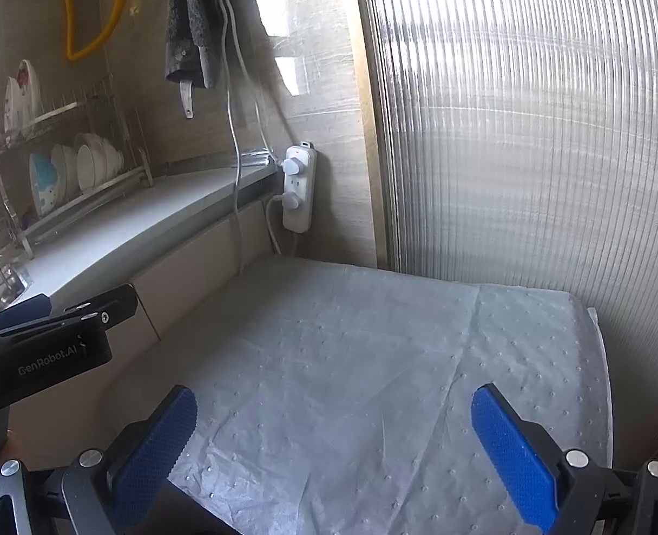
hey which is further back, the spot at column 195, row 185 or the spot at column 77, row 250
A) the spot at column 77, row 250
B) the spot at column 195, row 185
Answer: B) the spot at column 195, row 185
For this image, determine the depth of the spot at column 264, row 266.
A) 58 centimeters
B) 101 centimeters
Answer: A) 58 centimeters
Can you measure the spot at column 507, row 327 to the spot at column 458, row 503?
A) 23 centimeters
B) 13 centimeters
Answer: A) 23 centimeters
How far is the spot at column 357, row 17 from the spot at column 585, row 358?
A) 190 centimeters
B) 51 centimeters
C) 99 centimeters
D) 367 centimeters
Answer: B) 51 centimeters
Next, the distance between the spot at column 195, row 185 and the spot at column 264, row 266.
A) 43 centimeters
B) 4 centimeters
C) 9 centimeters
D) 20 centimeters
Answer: D) 20 centimeters
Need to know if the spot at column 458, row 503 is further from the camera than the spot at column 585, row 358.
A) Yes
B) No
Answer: B) No
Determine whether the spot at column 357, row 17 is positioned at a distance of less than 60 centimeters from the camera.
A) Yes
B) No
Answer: A) Yes
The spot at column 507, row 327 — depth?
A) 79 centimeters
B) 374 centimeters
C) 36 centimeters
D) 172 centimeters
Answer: C) 36 centimeters
